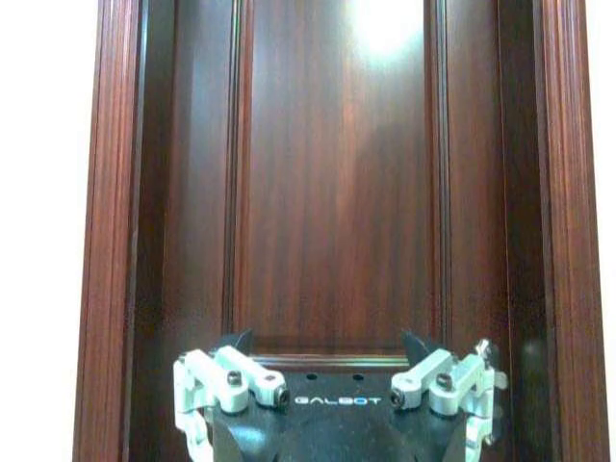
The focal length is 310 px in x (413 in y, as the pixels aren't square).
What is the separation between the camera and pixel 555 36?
0.54 meters

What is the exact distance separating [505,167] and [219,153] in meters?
0.56

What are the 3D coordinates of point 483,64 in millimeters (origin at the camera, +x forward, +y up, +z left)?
(638, 261, -349)

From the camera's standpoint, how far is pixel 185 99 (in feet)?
2.05

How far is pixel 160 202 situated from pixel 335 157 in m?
0.34

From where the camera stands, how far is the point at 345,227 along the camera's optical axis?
0.61m

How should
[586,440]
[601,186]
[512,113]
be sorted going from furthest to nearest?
[512,113]
[601,186]
[586,440]

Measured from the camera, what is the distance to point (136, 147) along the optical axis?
51.9 centimetres

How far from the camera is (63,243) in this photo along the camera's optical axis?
0.52 m

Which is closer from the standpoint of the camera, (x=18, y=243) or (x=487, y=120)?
(x=18, y=243)

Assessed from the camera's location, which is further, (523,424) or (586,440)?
(523,424)

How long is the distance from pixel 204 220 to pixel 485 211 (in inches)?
21.55

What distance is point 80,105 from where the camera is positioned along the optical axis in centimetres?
54.5

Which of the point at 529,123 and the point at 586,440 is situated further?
the point at 529,123

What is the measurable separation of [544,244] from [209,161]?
60.7 centimetres

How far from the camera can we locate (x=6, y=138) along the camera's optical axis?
21.02 inches

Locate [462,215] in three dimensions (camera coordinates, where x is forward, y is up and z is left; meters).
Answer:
(0.611, 0.029, -0.292)

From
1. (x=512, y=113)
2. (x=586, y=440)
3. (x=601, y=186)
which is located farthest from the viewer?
(x=512, y=113)

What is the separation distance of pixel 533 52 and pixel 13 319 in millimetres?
934

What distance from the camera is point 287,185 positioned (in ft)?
2.03

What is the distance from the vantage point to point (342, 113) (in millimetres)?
632

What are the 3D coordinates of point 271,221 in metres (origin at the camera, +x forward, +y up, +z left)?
(0.611, 0.019, 0.079)

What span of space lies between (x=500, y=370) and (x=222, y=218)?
22.29 inches
